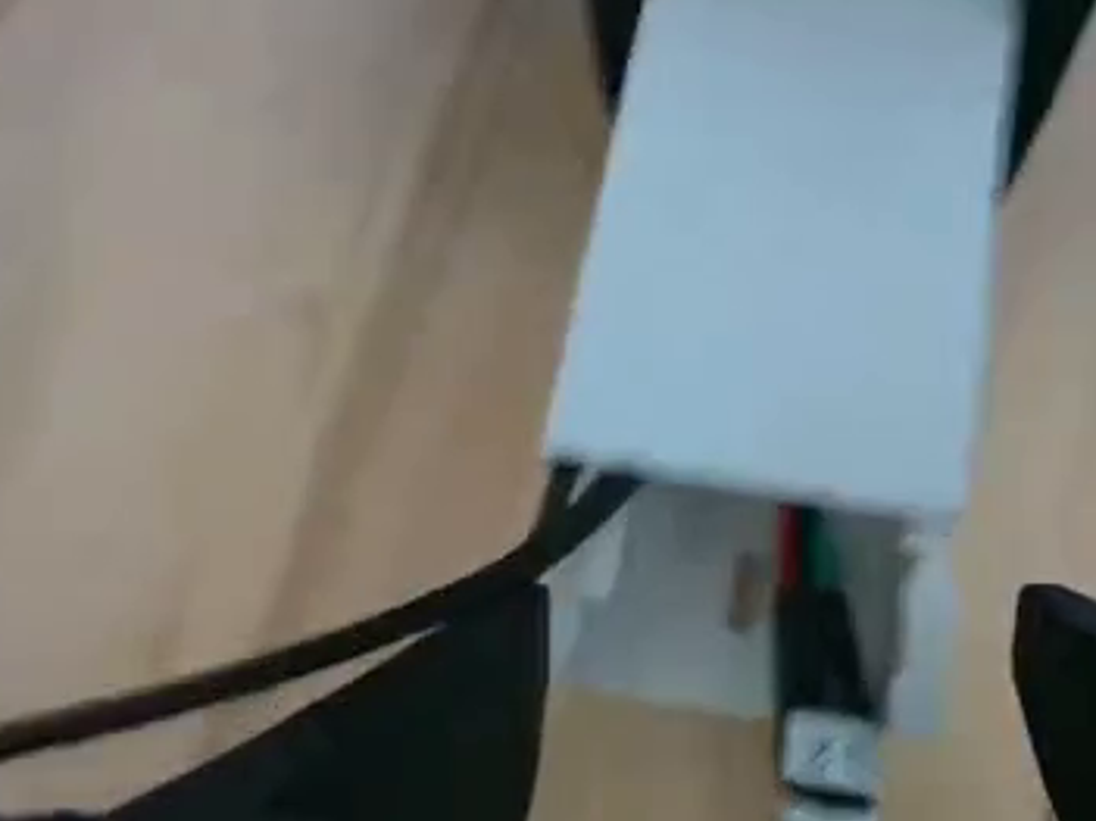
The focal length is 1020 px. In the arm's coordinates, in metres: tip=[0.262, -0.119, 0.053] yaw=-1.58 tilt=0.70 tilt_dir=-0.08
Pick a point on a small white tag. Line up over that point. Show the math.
Small white tag: at (829, 760)
Going straight down, the gripper lands at: (698, 706)
Offset right in the picture ~ 0.018 m
Offset up in the picture ~ -0.011 m
Picture right, in the arm's axes = (cos(yaw), sin(yaw)) = (cos(-1.58), sin(-1.58)) = (-0.009, -1.000)
Picture up, in the arm's axes = (-sin(yaw), cos(yaw)) = (1.000, -0.009)
Move = offset right * picture right + offset up * picture up = 0.018 * (-0.009, -1.000) + (-0.011) * (1.000, -0.009) = (-0.011, -0.018) m
New position = tip + move = (0.262, -0.119) + (-0.011, -0.018) = (0.251, -0.137) m
Distance to move = sqrt((-0.011)**2 + (-0.018)**2) = 0.021 m
Already lined up (within 0.02 m)? 0.021 >= 0.02, so no
